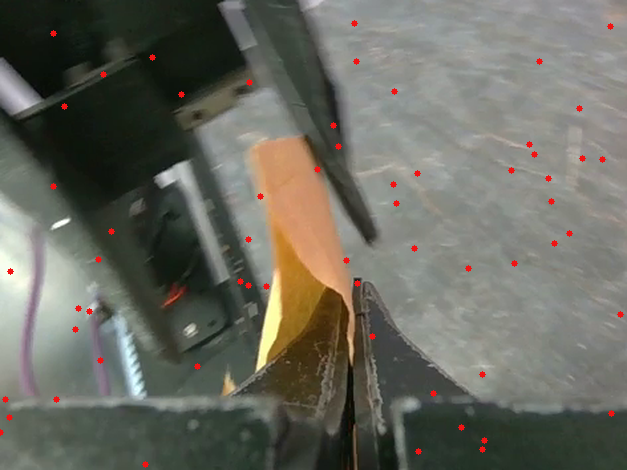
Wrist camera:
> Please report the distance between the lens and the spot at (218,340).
55.5 cm
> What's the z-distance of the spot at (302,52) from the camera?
17.3 cm
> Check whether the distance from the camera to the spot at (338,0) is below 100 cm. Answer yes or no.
yes
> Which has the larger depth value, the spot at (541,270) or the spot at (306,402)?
the spot at (541,270)
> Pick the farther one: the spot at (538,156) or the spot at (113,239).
the spot at (538,156)
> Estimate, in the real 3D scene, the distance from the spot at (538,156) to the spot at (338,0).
34.9 cm
